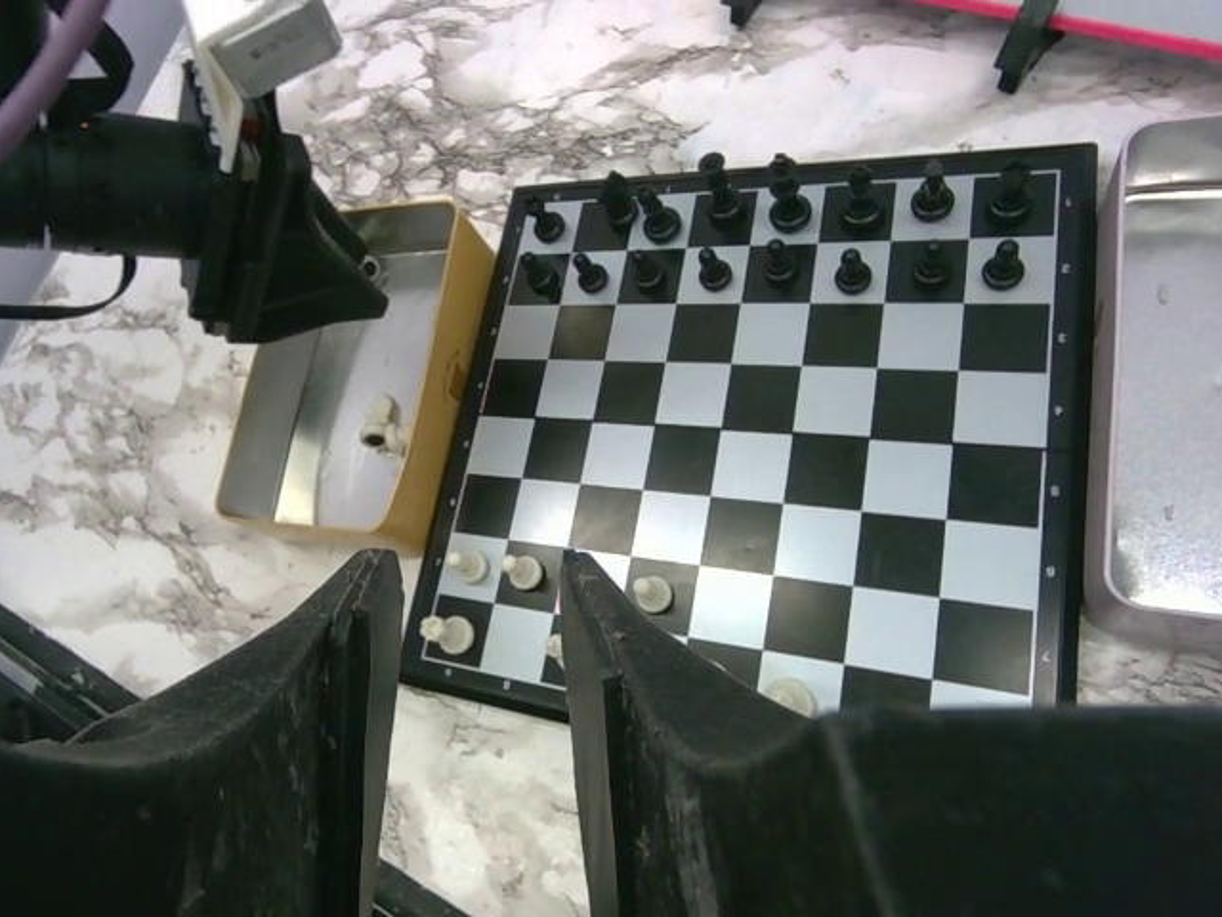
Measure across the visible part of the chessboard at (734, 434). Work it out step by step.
True size ≈ 27.6 cm
Endpoints: (454, 442), (1084, 425)
Size in pixels = sqrt((1084 - 454)^2 + (442 - 425)^2) = 630 px
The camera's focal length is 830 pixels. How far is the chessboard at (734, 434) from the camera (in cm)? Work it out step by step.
Distance from the camera = focal length * true size / size in pixels = 830 * 27.6 / 630 = 36.4 cm
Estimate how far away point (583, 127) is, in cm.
49.0
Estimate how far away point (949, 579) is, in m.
0.32
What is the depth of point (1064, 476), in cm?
31.3
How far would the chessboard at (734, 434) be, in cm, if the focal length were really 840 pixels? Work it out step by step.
Distance from the camera = focal length * true size / size in pixels = 840 * 27.6 / 630 = 36.8 cm
